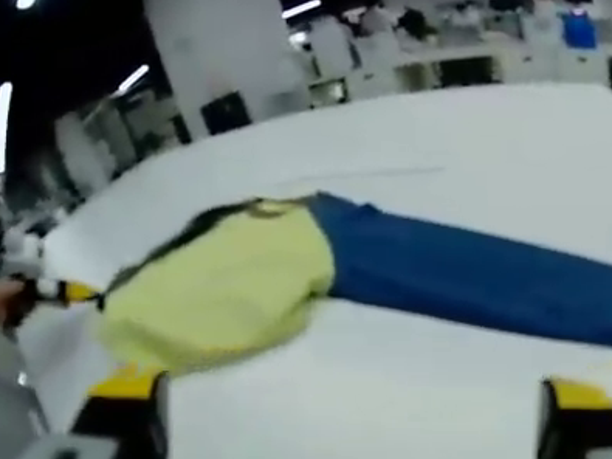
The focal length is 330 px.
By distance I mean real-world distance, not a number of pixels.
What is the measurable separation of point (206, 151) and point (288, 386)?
3.918 ft

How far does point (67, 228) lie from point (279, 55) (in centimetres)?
282.5

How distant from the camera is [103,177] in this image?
487.9 centimetres

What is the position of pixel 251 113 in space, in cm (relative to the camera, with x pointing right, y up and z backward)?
(-55.1, 112.1, -301.6)

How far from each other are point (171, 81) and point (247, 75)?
35.65 inches

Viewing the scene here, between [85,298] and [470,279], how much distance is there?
508mm

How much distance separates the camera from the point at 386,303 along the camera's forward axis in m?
0.27

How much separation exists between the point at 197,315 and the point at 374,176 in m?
0.34

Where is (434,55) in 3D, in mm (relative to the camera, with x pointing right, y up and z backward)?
(961, 1367, -2119)

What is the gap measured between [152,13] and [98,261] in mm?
3308

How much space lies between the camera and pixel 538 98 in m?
0.62

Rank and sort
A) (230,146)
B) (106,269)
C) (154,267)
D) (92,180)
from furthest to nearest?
(92,180)
(230,146)
(106,269)
(154,267)

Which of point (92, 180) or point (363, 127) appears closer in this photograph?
point (363, 127)

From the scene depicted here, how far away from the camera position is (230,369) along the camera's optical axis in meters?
0.27

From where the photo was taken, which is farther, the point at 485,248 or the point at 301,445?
the point at 485,248

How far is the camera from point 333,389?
0.714 feet

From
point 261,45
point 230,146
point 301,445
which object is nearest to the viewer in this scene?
point 301,445

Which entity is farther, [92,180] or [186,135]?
[92,180]

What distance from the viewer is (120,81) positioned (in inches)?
170.57

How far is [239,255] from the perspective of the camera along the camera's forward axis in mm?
421

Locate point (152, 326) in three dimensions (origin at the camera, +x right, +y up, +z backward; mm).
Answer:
(-156, -96, -291)

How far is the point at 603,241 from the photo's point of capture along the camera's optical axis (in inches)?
8.50

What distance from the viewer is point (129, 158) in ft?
16.90
